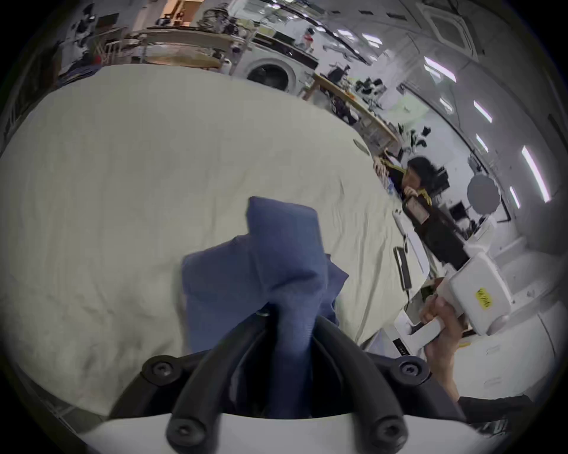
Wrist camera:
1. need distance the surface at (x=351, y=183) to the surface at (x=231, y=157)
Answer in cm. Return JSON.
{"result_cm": 42.5}
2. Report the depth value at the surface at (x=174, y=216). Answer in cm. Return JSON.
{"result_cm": 22.4}
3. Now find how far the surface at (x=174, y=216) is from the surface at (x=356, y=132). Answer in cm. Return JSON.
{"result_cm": 134.3}
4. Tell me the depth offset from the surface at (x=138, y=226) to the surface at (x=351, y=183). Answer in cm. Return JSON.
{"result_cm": 37.9}
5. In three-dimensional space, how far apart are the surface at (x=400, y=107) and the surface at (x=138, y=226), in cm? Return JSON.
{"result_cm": 606.4}
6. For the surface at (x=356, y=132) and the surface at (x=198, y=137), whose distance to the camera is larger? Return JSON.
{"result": "surface at (x=356, y=132)"}
